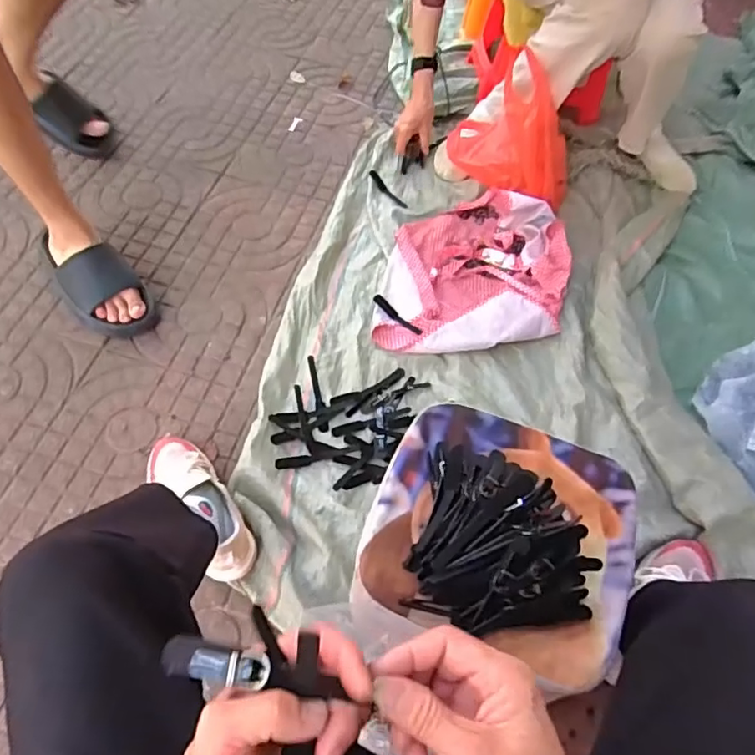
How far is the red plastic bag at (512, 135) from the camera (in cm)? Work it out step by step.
Edge pixels: (525, 47), (525, 195)
Real size ~ 29.8 cm
Size in pixels = 195 - 47 = 148 px
Focal length ~ 580 px
Depth = focal length * real size / size in pixels = 580 * 29.8 / 148 = 116.8 cm
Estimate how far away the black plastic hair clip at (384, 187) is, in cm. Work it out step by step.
Edge pixels: (369, 170), (405, 208)
Real size ~ 11.3 cm
Size in pixels = sqrt((405 - 369)**2 + (208 - 170)**2) = 52 px
Depth = focal length * real size / size in pixels = 580 * 11.3 / 52 = 126.0 cm
